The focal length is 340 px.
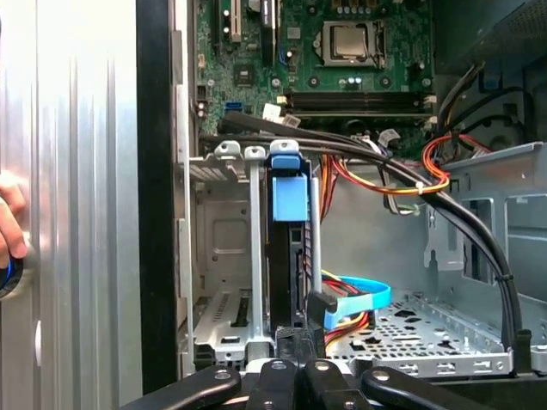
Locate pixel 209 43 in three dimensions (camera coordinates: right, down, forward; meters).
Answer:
(-0.065, -0.164, 0.344)

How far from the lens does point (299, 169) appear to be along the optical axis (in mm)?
210

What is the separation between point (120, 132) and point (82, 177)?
62 millimetres

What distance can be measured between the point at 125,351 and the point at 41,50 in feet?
1.084

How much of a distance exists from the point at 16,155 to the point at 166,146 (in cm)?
27.2

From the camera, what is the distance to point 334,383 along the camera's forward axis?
3.85 inches

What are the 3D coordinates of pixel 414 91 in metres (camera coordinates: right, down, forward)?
(0.146, -0.117, 0.350)

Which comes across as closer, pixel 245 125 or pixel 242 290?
pixel 245 125

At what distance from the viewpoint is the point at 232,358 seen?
198 millimetres

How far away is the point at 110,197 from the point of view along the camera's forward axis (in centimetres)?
35.6

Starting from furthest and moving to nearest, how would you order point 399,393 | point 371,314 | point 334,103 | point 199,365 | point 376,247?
point 376,247 → point 334,103 → point 371,314 → point 199,365 → point 399,393

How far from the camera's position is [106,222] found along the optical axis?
35.5 centimetres

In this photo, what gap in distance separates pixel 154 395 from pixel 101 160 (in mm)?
320

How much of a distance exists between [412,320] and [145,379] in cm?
22.2

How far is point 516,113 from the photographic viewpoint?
0.364 metres

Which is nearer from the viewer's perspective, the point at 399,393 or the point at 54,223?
the point at 399,393

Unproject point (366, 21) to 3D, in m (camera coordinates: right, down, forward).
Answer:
(0.096, -0.189, 0.348)

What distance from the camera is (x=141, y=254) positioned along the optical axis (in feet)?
0.601

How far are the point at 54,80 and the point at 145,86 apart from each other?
246 millimetres

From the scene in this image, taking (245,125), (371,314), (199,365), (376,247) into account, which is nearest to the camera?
(199,365)

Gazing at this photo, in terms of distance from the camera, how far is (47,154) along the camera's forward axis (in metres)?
0.355

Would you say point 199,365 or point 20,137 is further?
point 20,137

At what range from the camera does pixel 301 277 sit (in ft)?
0.685
